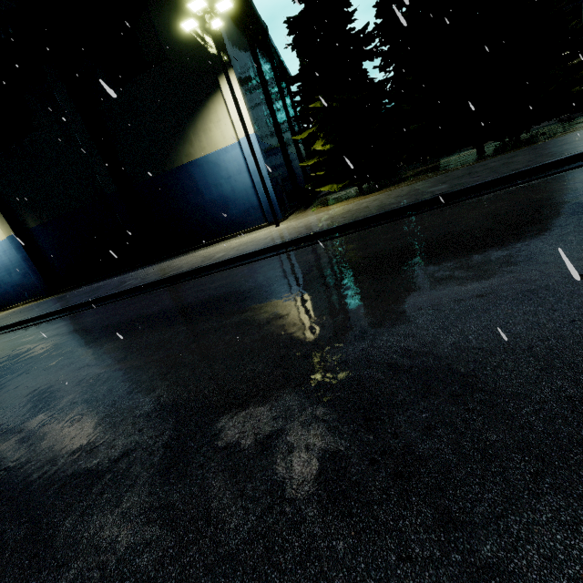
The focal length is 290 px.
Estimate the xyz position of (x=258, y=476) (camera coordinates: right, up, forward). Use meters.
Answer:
(-0.23, -1.31, 2.05)

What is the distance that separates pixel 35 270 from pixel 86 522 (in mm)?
28032

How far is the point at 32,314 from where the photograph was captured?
45.4 ft

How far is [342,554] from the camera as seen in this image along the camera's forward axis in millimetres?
1479

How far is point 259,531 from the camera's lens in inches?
67.4

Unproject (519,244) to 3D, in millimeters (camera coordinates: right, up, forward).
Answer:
(3284, 675, 4195)

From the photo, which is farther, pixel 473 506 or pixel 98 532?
pixel 98 532

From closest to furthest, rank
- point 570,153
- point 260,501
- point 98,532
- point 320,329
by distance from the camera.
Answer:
point 260,501
point 98,532
point 320,329
point 570,153

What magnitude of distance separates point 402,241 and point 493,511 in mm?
5416

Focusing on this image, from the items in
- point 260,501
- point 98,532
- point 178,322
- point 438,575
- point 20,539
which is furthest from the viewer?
point 178,322

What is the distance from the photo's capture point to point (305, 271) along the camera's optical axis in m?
6.49

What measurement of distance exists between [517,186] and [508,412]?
25.8ft

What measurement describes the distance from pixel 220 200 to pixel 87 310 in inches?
417

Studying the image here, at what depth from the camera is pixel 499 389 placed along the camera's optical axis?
2.07m

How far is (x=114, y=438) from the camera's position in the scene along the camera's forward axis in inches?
119

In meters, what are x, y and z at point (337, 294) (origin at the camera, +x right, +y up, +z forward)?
(0.74, -0.05, 4.67)

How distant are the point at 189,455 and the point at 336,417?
129cm

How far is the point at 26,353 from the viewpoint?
788 centimetres

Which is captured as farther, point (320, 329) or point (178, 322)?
point (178, 322)

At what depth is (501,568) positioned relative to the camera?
1.25 meters

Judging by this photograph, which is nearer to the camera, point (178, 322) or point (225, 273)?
point (178, 322)

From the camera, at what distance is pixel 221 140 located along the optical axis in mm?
17578

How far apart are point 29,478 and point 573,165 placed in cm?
1171
